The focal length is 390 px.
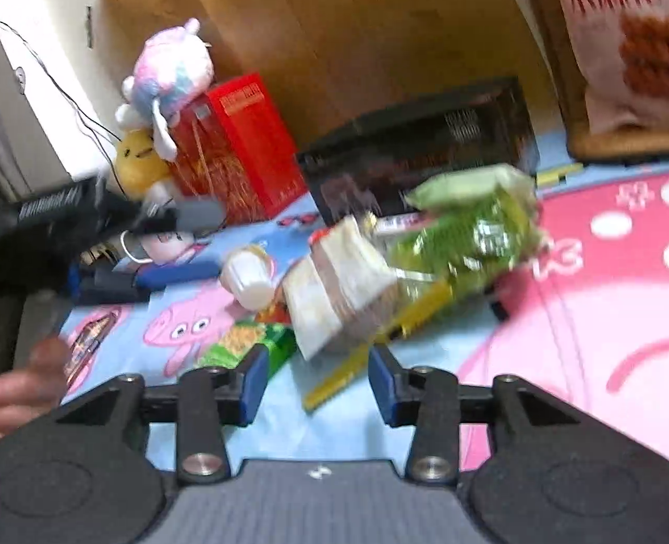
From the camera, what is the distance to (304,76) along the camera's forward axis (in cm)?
49.4

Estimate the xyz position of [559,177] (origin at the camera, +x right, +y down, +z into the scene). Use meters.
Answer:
(0.180, -0.074, 0.267)

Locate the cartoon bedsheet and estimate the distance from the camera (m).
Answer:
(640, 343), 0.124 m

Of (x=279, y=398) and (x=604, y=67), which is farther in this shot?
(x=604, y=67)

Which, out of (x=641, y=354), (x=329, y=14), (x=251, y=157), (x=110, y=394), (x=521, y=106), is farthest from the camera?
(x=251, y=157)

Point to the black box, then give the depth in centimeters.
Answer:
[415,155], 28.1 centimeters

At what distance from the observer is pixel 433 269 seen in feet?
0.595

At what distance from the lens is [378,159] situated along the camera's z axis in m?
0.302

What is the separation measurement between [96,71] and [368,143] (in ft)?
2.614

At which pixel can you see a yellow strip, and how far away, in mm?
(341, 374), 191 mm

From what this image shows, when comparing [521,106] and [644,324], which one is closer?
[644,324]

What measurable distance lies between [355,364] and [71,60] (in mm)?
1023

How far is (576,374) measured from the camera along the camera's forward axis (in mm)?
133

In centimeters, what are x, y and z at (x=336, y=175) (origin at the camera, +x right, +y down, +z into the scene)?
(0.2, -8.6, 34.0)

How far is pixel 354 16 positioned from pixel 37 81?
802mm

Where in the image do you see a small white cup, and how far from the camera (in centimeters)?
(248, 272), 30.5 centimeters

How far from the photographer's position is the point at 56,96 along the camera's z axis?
698 mm

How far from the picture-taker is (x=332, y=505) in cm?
4.9

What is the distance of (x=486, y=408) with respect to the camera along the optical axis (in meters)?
0.088

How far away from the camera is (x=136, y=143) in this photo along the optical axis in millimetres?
590

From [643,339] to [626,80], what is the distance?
10.14 inches

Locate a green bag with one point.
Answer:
[473, 223]
